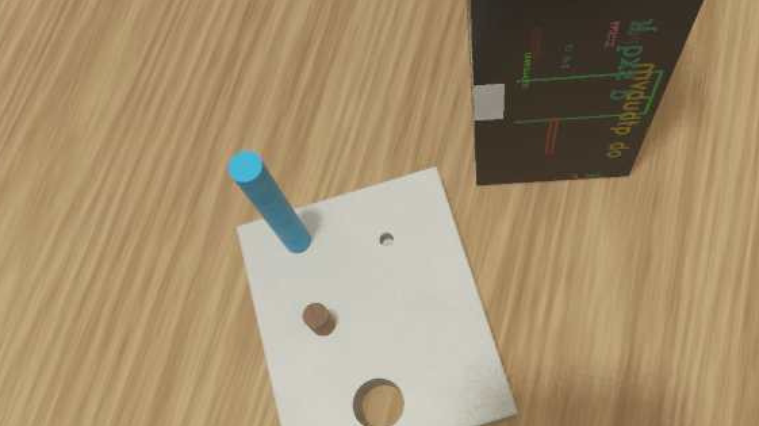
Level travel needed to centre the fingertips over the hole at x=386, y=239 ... 7.1 centimetres
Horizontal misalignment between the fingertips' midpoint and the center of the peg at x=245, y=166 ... 8.1 centimetres
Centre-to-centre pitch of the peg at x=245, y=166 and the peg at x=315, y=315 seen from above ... 2.6 centimetres
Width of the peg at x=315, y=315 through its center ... 0.7 centimetres
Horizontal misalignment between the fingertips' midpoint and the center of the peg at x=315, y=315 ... 5.6 centimetres
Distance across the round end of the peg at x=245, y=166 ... 0.8 centimetres
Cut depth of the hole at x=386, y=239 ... 0.5 centimetres
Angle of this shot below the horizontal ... 66 degrees
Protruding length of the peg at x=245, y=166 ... 4.7 centimetres
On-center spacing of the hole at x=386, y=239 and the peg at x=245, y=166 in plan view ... 2.6 centimetres
